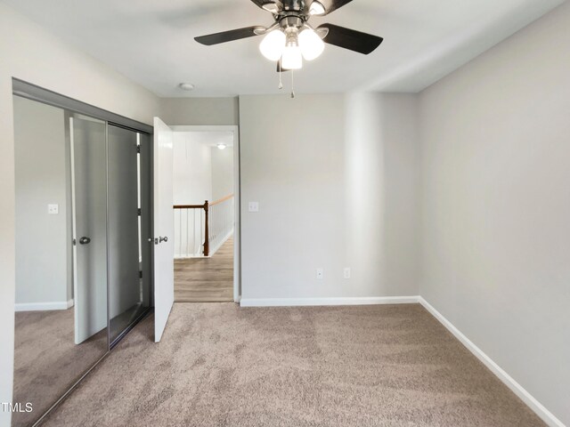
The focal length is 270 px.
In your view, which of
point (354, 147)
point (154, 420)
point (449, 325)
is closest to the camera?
point (154, 420)

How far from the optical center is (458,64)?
2.20 m

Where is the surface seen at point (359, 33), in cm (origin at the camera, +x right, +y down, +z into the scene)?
(36, -87, 128)

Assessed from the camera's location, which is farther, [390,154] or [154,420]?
[390,154]

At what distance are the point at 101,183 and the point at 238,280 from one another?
1.70 meters

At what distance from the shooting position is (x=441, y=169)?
2.59m

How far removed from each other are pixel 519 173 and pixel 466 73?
99cm

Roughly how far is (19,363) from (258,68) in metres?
2.57

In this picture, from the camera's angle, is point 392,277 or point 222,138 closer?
point 392,277

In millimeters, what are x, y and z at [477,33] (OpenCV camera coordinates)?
(1259, -1178, 1732)

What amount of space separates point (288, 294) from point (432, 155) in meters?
2.16

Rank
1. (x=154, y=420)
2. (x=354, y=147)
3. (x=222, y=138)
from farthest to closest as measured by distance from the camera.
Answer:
(x=222, y=138)
(x=354, y=147)
(x=154, y=420)

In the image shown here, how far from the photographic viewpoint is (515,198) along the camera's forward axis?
69.9 inches

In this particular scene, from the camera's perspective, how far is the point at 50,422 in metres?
1.56

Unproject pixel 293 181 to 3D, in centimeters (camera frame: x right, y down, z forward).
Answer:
(9, -36, 297)

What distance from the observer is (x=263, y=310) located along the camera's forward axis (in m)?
2.96

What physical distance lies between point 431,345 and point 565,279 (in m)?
1.14

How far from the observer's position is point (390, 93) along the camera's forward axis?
292cm

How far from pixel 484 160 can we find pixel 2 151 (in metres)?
3.08

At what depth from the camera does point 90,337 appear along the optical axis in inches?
82.8

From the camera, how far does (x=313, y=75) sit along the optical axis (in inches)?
94.7

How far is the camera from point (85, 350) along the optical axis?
2039 mm

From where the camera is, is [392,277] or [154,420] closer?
[154,420]
